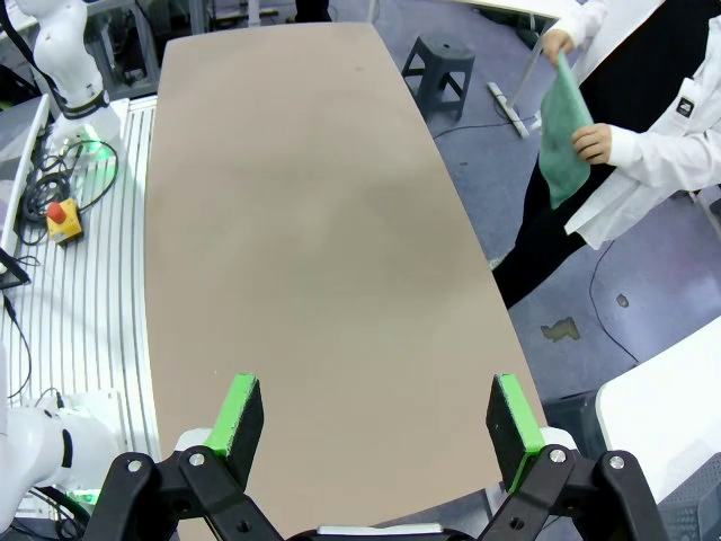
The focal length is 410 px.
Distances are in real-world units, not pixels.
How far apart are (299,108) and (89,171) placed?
56.4 cm

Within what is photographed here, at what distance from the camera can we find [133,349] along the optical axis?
0.694m

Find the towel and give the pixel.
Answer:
(563,129)

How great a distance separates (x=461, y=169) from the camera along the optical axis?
6.690 ft

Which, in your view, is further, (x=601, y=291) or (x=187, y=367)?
(x=601, y=291)

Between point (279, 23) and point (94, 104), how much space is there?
7.418ft

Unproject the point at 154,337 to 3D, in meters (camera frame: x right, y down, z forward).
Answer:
(-0.325, 0.092, 0.580)

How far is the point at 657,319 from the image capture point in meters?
1.817

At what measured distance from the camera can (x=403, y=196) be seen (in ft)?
2.513

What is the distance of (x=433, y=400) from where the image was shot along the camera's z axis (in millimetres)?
603

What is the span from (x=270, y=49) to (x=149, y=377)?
0.835 meters

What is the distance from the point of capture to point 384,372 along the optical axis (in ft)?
2.009

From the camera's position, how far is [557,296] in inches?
69.94

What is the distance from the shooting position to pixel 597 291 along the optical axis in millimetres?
1827

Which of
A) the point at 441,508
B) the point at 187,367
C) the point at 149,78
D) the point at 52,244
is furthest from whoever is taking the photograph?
the point at 149,78

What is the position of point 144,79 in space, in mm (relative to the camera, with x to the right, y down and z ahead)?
(-1196, -1095, 1834)

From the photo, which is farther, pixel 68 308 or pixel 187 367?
pixel 68 308

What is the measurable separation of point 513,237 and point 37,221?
1896 mm
